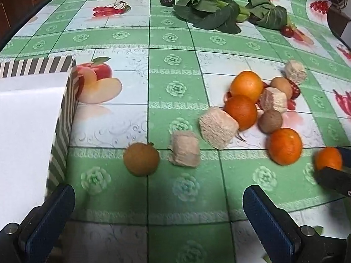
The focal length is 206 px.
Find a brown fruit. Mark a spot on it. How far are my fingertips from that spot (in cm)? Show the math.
Where the fingertips would meet: pixel (158, 184), depth ≈ 13.1 cm
Brown fruit: pixel (141, 160), depth ≈ 13.9 cm
Ahead = object depth - fingertip depth = 13.9 - 13.1 = 0.8 cm
Right of the fingertips ≈ -1.2 cm
Down from the fingertips ≈ -1.5 cm
Distance = √(ahead² + right² + down²) = √(0.8² + (-1.2)² + (-1.5)²) = 2.1 cm
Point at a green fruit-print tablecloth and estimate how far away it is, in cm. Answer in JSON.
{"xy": [168, 47], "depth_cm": 24.6}
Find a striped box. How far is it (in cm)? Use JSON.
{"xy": [62, 127], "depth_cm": 13.6}
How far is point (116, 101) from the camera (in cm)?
18.9
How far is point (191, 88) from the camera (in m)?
0.204
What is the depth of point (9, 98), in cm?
17.7
